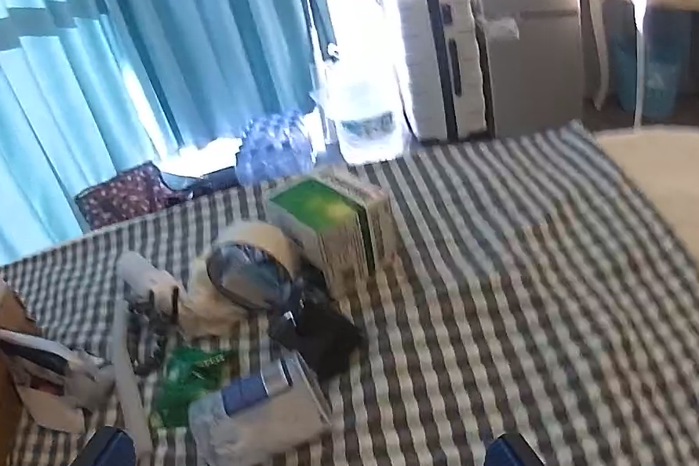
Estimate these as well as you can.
Based on the image, is the jar more than 10 centimetres across? -> No.
Horizontal direction for moving the small fridge at (529, 25) to the jar? (left/right) -> Left.
Is the suitcase at (437, 57) on the right-hand or left-hand side of the jar in this picture? -> Right.
In this photo, which way must the small fridge at (529, 25) travel vertically to reach the jar: up or down? -> Down.
